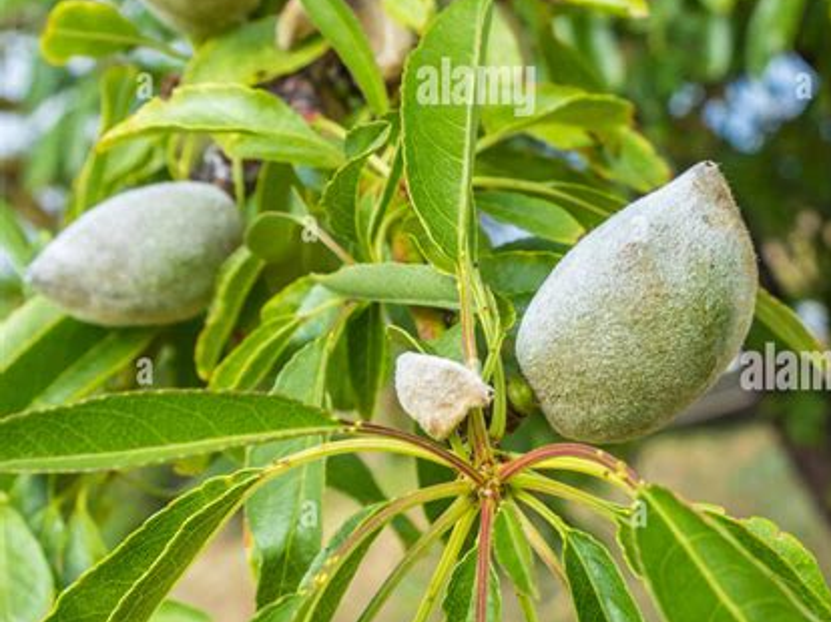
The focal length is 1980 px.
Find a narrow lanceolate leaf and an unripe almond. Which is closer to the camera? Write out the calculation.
Narrow lanceolate leaf: pixel (446, 121), depth ≈ 28.5 cm
Unripe almond: pixel (643, 312), depth ≈ 25.7 cm
Comparison: 25.7 < 28.5
Closer: unripe almond
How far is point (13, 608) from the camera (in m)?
0.322
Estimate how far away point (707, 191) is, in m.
0.257
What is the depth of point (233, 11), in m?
0.361
